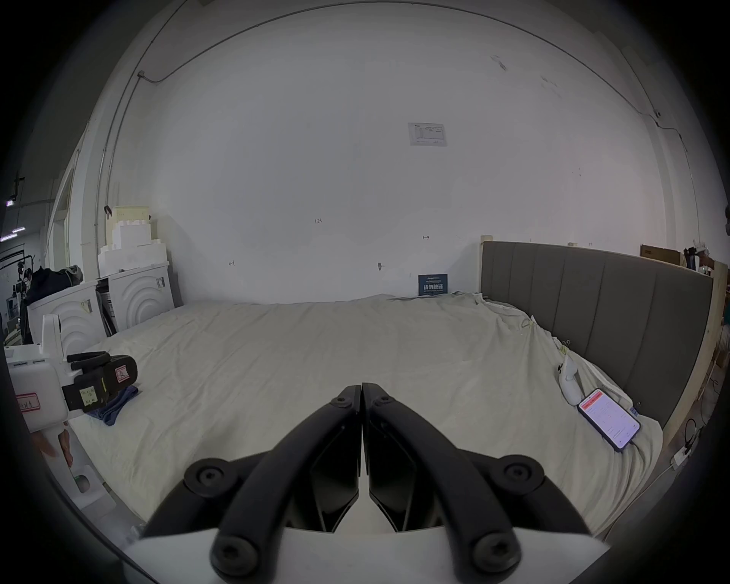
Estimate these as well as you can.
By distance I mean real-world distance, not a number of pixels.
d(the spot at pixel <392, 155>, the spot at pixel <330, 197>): 43.4 cm.
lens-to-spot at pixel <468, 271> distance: 120.1 cm.
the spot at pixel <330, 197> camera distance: 115.0 cm.
